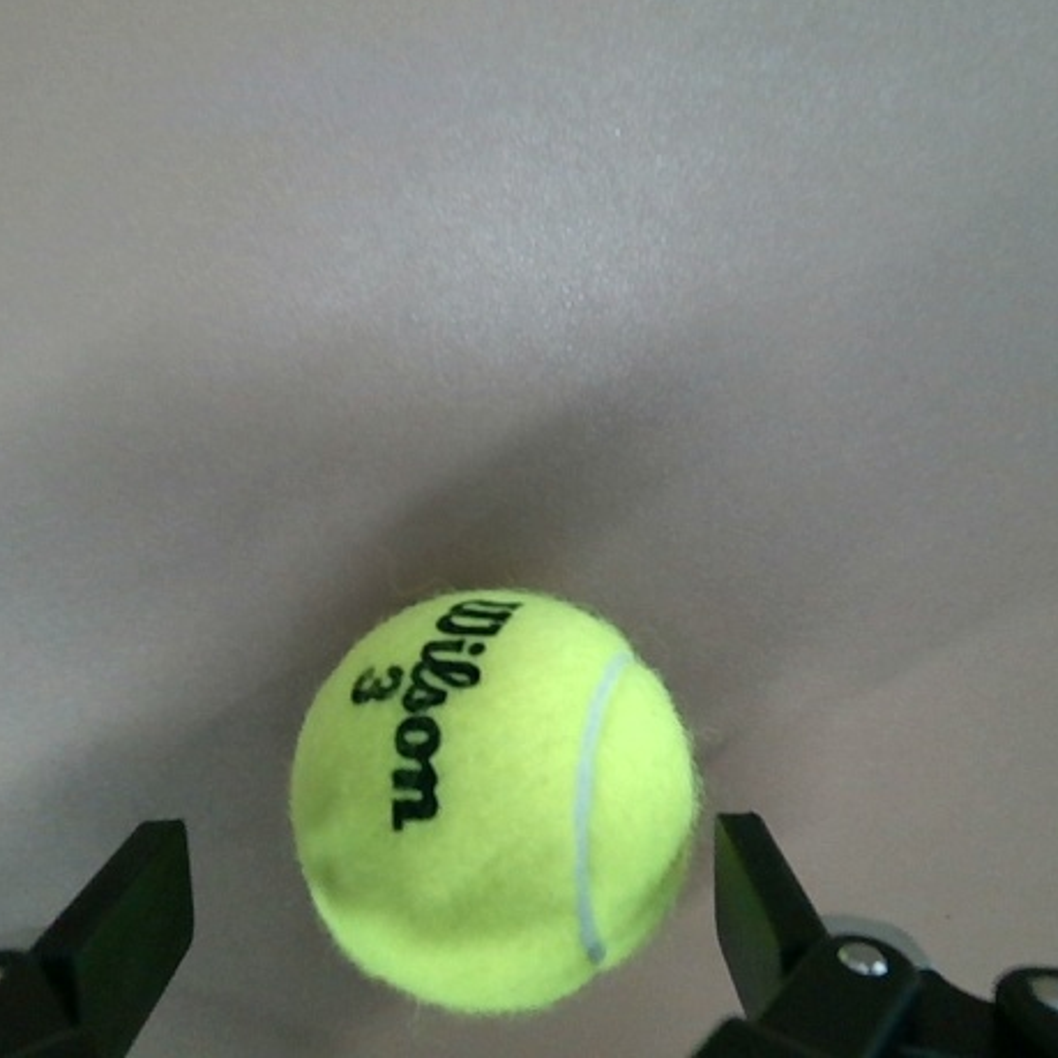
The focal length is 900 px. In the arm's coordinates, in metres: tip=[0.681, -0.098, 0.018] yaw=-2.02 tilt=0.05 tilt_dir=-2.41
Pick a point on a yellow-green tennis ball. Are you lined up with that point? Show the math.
Yellow-green tennis ball: pixel (494, 775)
Spot straight below the gripper: (454, 833)
Gap right in the image ≈ 0.007 m
Gap up in the image ≈ 0.025 m
Image right, in the arm's axes = (cos(yaw), sin(yaw)) = (cos(-2.02), sin(-2.02)) = (-0.434, -0.901)
Image up, in the arm's axes = (-sin(yaw), cos(yaw)) = (0.901, -0.434)
Move = gap right × image right + gap up × image up = 0.007 × (-0.434, -0.901) + 0.025 × (0.901, -0.434) = (0.019, -0.017) m
Target = tip + move = (0.681, -0.098) + (0.019, -0.017) = (0.700, -0.115) m
Length of the move = √(0.019² + (-0.017)²) = 0.025 m
Lined up (within 0.02 m)? 0.025 ≥ 0.02, so no
